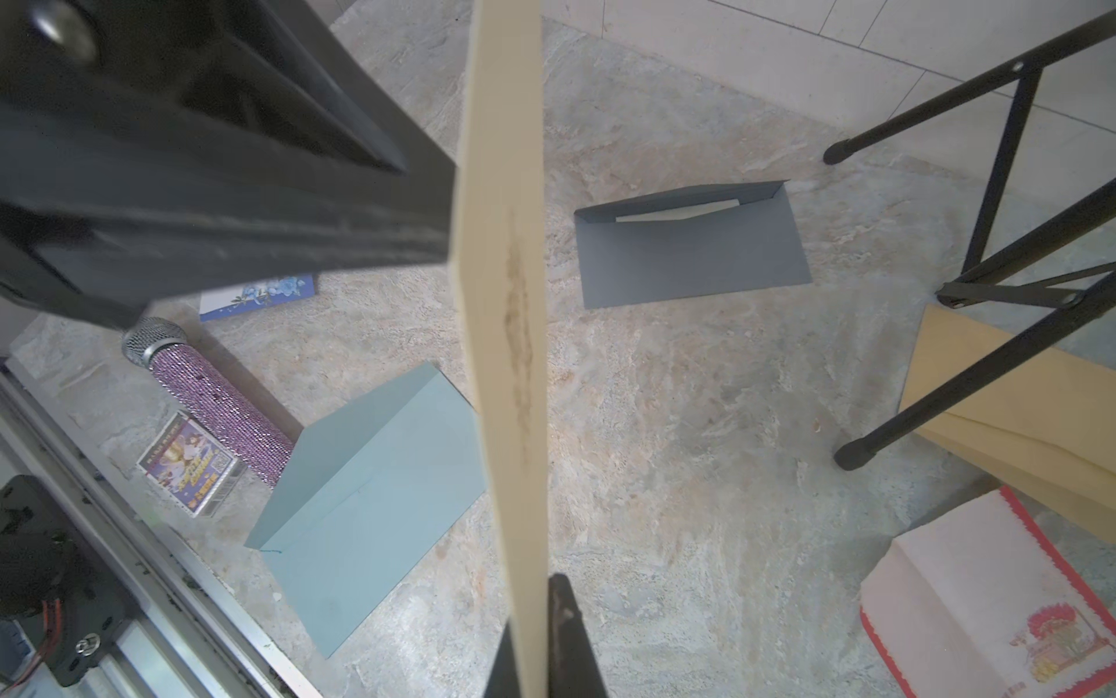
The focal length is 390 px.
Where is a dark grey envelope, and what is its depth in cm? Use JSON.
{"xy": [726, 250], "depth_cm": 40.4}
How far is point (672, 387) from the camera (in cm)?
36.7
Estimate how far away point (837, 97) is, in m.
0.410
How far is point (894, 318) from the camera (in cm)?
36.5
